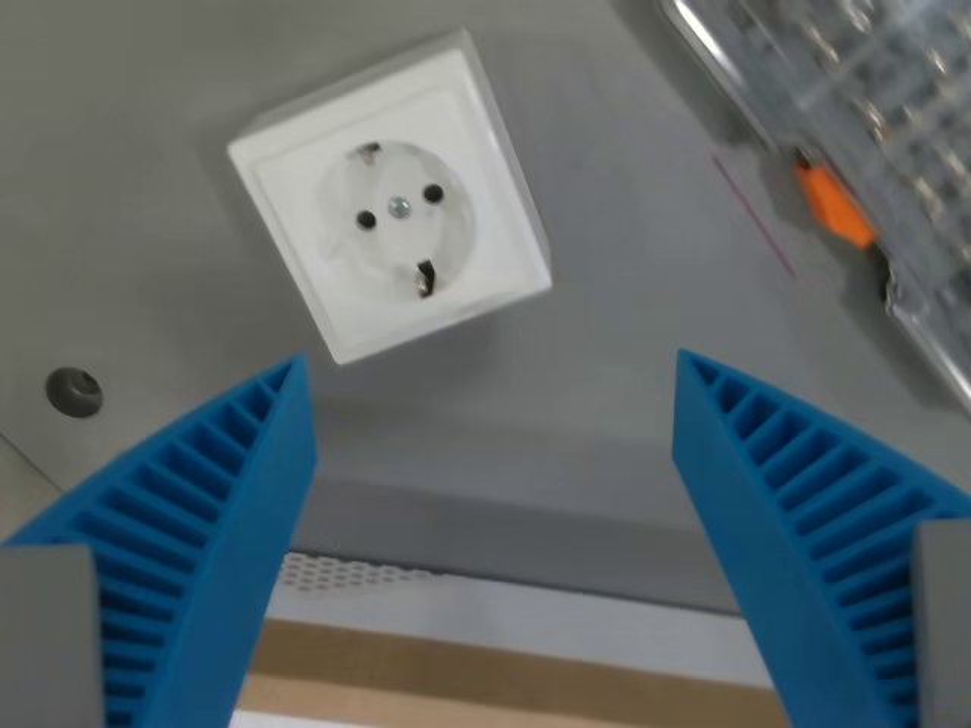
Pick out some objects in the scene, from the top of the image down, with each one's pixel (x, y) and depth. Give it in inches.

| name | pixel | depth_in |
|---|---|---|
| clear plastic organizer box | [877, 93] | 9.3 |
| white power socket | [395, 196] | 9.2 |
| orange plastic part | [829, 200] | 9.7 |

